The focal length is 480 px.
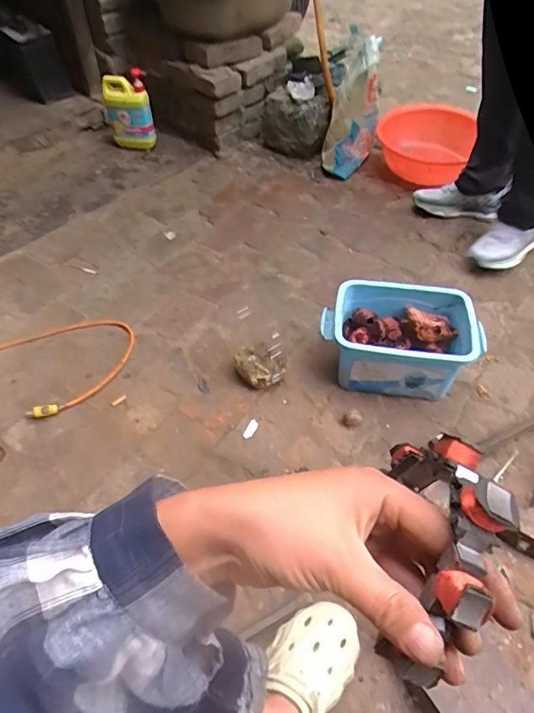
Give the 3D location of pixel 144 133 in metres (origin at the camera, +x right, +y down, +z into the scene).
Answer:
(-0.397, -0.717, 1.563)

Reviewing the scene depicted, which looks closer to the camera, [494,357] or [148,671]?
[148,671]

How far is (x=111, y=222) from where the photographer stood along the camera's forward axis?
1409mm

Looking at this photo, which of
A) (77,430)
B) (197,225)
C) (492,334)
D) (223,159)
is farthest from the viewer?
(223,159)

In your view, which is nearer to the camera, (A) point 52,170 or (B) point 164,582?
(B) point 164,582

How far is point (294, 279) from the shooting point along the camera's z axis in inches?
48.42

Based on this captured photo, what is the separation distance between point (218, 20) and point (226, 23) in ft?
0.107

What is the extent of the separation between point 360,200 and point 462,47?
4.593ft

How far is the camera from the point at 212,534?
0.785 feet

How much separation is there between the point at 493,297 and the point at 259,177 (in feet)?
2.610

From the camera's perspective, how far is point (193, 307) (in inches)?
46.20

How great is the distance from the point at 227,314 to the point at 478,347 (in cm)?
55.4

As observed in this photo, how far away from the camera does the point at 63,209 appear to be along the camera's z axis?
1.522 m

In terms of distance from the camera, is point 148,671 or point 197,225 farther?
point 197,225

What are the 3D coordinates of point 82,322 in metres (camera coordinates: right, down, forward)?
(-0.442, -0.082, 1.157)

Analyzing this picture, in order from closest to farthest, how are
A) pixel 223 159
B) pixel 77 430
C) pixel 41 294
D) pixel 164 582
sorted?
pixel 164 582 < pixel 77 430 < pixel 41 294 < pixel 223 159

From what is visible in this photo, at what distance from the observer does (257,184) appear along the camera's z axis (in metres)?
1.497

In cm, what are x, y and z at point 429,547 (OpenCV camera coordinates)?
(7.9, 9.2, 23.5)

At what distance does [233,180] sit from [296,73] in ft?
1.255

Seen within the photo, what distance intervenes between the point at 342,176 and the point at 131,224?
2.217ft

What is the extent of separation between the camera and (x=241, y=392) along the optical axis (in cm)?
100.1

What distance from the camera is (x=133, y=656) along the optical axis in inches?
10.00

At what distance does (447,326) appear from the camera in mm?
944
